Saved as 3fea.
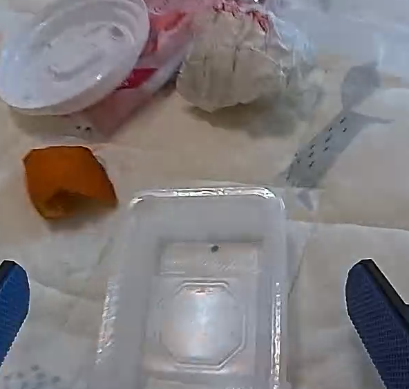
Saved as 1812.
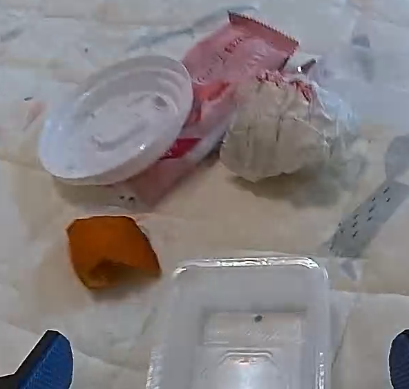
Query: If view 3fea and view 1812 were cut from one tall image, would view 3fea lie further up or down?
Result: down
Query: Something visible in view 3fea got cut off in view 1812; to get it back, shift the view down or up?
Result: down
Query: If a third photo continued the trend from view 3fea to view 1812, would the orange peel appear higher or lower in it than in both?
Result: lower
